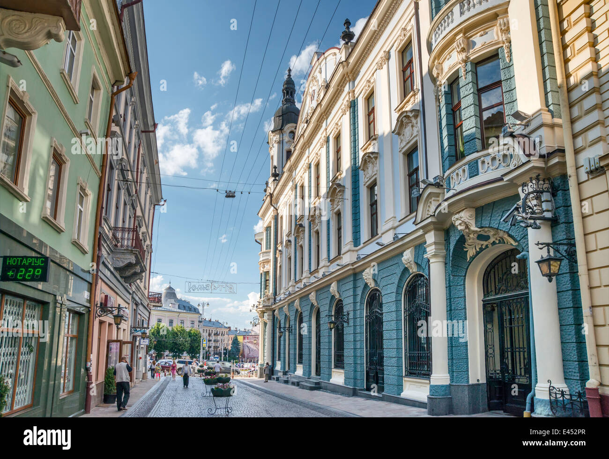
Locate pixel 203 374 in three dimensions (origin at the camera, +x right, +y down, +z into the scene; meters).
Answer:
(-6.94, 9.96, 33.41)

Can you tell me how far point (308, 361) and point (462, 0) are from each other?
20.4m

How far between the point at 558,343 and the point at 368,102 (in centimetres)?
1455

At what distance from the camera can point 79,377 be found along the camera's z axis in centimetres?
1367

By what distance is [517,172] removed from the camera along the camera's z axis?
10.1 meters

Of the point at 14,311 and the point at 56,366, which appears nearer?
the point at 14,311

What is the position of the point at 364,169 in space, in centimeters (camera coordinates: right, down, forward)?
(253, -251, 2047)

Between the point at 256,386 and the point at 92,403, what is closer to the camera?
the point at 92,403

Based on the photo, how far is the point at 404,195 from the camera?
55.2 feet

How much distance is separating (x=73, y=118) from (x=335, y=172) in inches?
585

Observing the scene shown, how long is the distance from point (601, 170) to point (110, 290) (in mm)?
16451

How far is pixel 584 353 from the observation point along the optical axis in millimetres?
8969

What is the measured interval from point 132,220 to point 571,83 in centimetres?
2012

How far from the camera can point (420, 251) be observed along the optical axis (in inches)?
594

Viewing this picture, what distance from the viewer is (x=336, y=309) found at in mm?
23750

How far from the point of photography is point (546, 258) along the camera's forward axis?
9016mm

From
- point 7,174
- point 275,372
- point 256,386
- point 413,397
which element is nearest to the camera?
point 7,174

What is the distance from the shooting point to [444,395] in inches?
499

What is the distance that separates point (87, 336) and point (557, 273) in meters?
12.5

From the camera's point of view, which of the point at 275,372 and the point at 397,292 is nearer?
the point at 397,292

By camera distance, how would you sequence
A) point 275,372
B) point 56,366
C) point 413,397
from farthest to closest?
1. point 275,372
2. point 413,397
3. point 56,366

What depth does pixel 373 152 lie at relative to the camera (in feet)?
63.3

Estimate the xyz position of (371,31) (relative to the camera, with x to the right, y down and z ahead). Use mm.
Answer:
(2761, -8129, 19969)
